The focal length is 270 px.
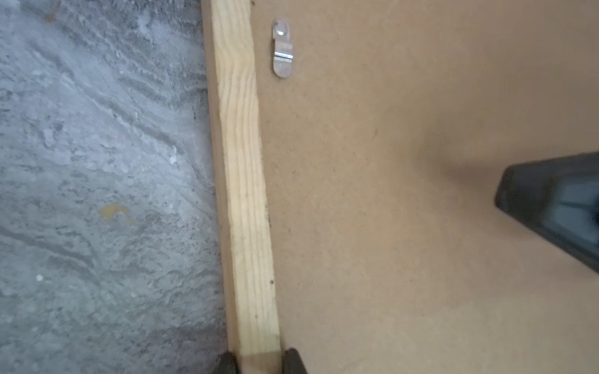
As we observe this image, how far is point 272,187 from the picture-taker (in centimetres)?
10.4

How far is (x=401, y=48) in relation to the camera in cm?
14.0

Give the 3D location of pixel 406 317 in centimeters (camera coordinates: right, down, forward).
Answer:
(4.5, 5.3, 12.0)

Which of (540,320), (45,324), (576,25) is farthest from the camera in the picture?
(576,25)

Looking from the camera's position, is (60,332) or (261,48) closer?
(60,332)

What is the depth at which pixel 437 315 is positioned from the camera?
5.00 inches

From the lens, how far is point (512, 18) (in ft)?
0.576

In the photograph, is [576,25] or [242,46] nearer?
[242,46]

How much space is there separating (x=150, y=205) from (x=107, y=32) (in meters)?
0.062

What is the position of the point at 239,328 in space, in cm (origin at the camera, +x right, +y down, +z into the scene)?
(-1.8, 4.0, 7.6)

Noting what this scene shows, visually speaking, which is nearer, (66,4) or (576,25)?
(66,4)

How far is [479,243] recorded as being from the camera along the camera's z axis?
5.62 inches

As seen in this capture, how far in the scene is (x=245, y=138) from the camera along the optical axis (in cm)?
8.7

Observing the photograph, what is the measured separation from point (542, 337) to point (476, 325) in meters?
0.047

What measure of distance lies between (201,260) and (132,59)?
0.250 ft

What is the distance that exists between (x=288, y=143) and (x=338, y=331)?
0.239 ft

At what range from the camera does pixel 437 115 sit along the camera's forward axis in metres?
0.143

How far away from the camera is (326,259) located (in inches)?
4.27

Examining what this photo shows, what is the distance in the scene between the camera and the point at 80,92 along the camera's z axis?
0.088 metres

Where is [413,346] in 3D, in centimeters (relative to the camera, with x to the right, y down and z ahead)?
(4.9, 6.5, 12.0)

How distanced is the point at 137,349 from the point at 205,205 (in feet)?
0.175

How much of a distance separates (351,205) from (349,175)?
0.012 m

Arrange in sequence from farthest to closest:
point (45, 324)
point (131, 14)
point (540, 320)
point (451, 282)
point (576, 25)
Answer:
point (576, 25) > point (540, 320) > point (451, 282) > point (131, 14) > point (45, 324)
